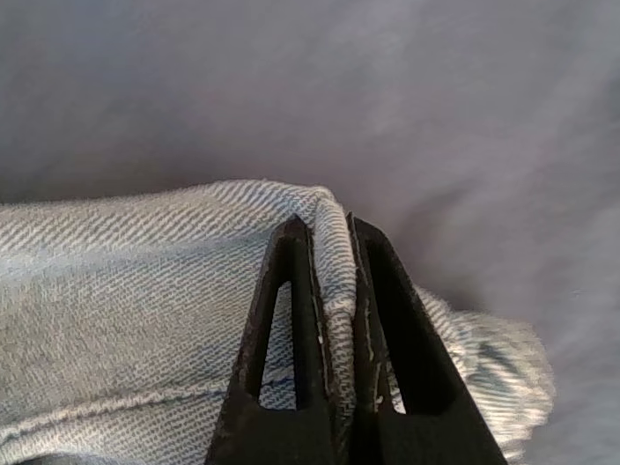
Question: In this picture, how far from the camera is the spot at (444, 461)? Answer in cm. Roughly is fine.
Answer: 8 centimeters.

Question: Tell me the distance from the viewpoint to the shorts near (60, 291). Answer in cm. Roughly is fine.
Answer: It's about 13 centimeters away.

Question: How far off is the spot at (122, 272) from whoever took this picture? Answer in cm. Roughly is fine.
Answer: Close to 13 centimeters.

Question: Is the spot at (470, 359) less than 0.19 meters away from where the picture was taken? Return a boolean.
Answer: true

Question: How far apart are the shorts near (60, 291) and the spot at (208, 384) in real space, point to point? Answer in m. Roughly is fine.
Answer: About 0.04 meters, straight-line.

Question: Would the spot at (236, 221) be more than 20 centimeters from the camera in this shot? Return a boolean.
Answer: false

